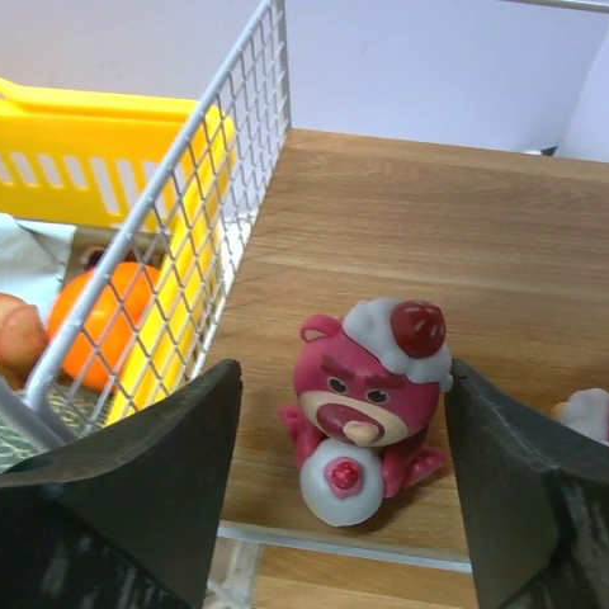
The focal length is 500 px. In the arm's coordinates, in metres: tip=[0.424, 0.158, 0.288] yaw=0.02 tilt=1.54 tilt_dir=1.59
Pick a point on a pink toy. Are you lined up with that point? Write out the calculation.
Pink toy: at (373, 368)
Where the gripper would land if it went straight down: (349, 560)
Offset right in the image ≈ 0.008 m
Offset up in the image ≈ -0.020 m, ignoring height (the point only appears above the landing spot because of the viewpoint)
Image right, in the arm's axes = (cos(yaw), sin(yaw)) = (cos(0.02), sin(0.02)) = (1.000, 0.020)
Image up, in the arm's axes = (-sin(yaw), cos(yaw)) = (-0.020, 1.000)
Move = offset right × image right + offset up × image up = 0.008 × (1.000, 0.020) + (-0.020) × (-0.020, 1.000) = (0.008, -0.020) m
Goal = tip + move = (0.424, 0.158) + (0.008, -0.020) = (0.432, 0.138) m
Distance to move = √(0.008² + (-0.020)²) = 0.022 m
Lined up (within 0.02 m)? 0.022 ≥ 0.02, so no
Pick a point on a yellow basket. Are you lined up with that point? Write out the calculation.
Yellow basket: at (48, 155)
Where the gripper would land if it went straight down: (349, 560)
Offset right in the image ≈ -0.178 m
Offset up in the image ≈ 0.173 m
Image right, in the arm's axes = (cos(yaw), sin(yaw)) = (cos(0.02), sin(0.02)) = (1.000, 0.020)
Image up, in the arm's axes = (-sin(yaw), cos(yaw)) = (-0.020, 1.000)
Move = offset right × image right + offset up × image up = -0.178 × (1.000, 0.020) + 0.173 × (-0.020, 1.000) = (-0.181, 0.169) m
Goal = tip + move = (0.424, 0.158) + (-0.181, 0.169) = (0.243, 0.327) m
Distance to move = √((-0.181)² + 0.169²) = 0.248 m
Lined up (within 0.02 m)? 0.248 ≥ 0.02, so no
